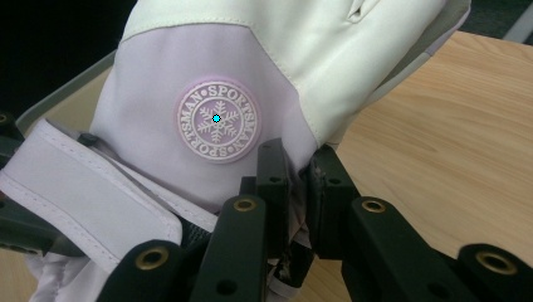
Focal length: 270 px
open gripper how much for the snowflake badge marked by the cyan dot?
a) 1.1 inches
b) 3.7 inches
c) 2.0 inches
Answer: a
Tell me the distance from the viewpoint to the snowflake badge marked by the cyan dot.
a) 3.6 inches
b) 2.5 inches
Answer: a
